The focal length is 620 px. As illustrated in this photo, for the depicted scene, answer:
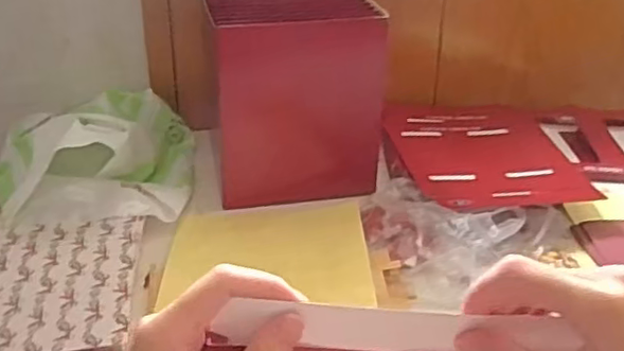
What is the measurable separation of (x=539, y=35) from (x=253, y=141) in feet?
1.918

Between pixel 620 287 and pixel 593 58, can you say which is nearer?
pixel 620 287

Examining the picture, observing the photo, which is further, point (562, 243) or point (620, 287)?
point (562, 243)

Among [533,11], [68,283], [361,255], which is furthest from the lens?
[533,11]

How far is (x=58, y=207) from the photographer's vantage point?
2.347ft

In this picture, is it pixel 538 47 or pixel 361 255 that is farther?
pixel 538 47

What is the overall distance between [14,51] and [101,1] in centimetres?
16.7

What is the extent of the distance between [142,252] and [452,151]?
435 millimetres

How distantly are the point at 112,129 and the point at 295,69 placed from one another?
9.00 inches

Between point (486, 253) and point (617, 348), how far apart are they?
0.399m

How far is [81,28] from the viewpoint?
0.877 m

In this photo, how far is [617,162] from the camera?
90.9 centimetres

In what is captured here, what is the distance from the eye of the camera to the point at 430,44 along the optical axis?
1.009 metres

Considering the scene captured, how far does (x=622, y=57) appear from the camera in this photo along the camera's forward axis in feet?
3.644

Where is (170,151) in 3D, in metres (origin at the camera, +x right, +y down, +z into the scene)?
(-0.209, -0.036, 0.895)

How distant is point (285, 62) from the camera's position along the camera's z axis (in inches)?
28.91

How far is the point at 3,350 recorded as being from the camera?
548 mm

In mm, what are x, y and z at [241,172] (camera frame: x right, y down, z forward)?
(-89, -5, 769)

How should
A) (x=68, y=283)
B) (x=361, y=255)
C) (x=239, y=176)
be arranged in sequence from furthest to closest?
(x=239, y=176) → (x=361, y=255) → (x=68, y=283)

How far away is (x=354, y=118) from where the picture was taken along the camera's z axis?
77.9 cm

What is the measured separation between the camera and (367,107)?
0.775 m

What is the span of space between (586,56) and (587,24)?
2.17 inches

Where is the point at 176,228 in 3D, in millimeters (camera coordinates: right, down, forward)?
(-163, 63, 739)
